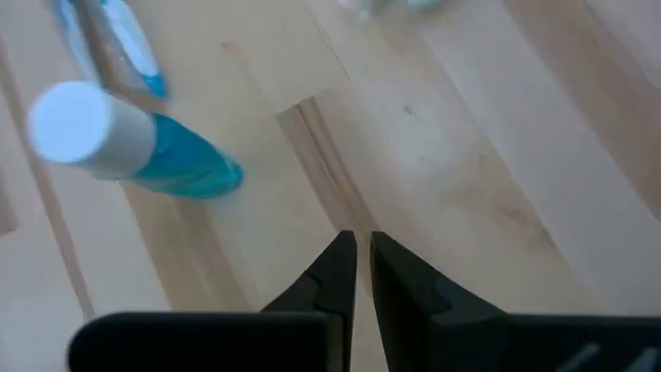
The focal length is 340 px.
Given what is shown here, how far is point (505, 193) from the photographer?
0.516 feet

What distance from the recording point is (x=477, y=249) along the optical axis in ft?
0.51

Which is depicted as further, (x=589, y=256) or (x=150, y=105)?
(x=150, y=105)

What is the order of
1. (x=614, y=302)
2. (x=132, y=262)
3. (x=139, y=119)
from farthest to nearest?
(x=132, y=262)
(x=614, y=302)
(x=139, y=119)

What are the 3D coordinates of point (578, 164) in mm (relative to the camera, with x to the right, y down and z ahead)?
(117, -11, 156)

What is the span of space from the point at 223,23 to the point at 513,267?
0.641 feet

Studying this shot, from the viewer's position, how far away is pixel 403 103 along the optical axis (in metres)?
0.17

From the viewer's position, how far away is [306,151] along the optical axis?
170mm

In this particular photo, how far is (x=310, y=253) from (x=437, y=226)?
6.2 centimetres

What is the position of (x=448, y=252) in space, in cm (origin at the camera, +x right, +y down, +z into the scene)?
(5.5, 3.0, 15.6)

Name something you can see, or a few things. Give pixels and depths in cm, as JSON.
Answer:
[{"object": "blue tube", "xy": [134, 150], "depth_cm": 9.4}]

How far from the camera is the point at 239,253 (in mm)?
165

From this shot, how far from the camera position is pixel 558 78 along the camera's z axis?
163mm

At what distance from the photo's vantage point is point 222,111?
17.7cm

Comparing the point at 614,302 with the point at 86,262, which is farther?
the point at 86,262

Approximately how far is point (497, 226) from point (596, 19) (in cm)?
11.7

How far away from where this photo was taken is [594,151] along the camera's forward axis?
0.16m

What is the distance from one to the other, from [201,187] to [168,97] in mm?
69
